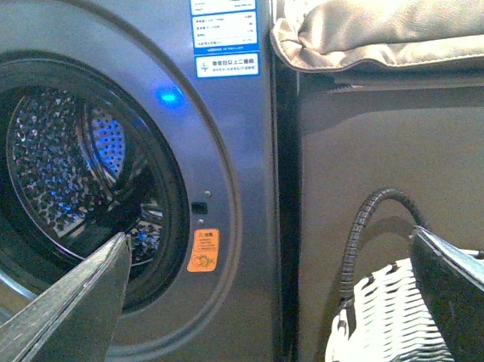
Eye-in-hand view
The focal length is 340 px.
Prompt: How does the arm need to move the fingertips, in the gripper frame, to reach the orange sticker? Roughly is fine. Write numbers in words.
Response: Left by five centimetres, down by twenty-two centimetres, forward by twenty-two centimetres.

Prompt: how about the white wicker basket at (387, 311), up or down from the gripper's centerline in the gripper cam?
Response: Down.

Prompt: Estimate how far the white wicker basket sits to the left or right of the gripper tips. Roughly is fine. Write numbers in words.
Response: Right by fourteen centimetres.

